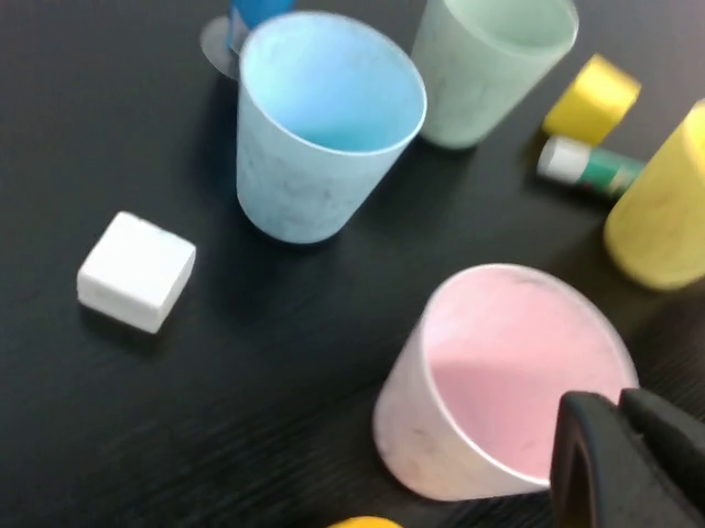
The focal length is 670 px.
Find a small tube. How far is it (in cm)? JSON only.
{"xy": [589, 167], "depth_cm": 42.1}
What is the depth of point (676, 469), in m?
0.088
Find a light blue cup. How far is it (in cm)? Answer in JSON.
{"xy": [326, 120], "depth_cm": 32.6}
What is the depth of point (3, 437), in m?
0.256
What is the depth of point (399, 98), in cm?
29.7
